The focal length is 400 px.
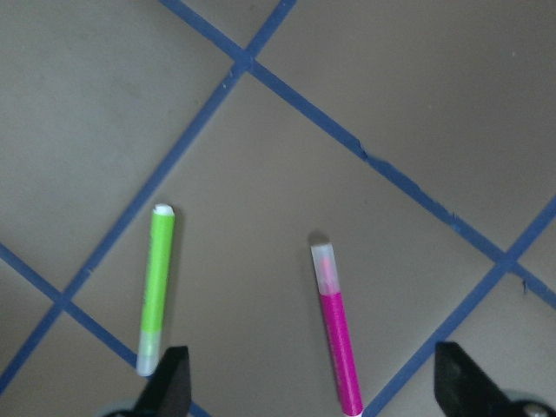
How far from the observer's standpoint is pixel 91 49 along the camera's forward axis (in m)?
0.305

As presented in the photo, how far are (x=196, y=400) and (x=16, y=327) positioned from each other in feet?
0.529

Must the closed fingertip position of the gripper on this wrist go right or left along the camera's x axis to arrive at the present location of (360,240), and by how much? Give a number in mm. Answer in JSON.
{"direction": "right", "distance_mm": 48}

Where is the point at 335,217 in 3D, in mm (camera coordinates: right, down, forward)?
(41, 7, 297)

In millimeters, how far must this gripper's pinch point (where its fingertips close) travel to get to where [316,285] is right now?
144

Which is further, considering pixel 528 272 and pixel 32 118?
pixel 32 118

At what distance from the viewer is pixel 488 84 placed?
0.915ft

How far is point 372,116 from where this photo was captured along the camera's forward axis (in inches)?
11.36

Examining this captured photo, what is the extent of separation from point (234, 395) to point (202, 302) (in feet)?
0.256

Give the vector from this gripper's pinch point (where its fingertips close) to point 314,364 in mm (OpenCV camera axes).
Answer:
(15, 61, 148)

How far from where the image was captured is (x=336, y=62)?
288 millimetres

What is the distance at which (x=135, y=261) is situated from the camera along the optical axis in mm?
316

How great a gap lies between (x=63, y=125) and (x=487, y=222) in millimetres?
324

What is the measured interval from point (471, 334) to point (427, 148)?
0.140 meters

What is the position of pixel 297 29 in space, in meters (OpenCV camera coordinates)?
(0.013, -0.128, 0.289)

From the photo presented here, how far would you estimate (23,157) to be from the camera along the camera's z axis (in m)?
0.318

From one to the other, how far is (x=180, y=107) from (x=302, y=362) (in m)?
0.214

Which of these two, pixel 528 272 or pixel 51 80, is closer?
pixel 528 272

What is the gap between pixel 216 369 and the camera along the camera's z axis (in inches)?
12.46

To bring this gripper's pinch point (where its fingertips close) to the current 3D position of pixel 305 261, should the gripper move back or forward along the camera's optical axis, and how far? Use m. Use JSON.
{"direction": "forward", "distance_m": 0.142}

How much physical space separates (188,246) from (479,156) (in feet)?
0.730

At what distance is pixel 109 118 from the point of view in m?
0.308

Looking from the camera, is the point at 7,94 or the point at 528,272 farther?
the point at 7,94

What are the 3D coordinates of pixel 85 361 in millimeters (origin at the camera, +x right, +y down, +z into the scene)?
(-158, 125, 329)

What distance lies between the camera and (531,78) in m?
0.275
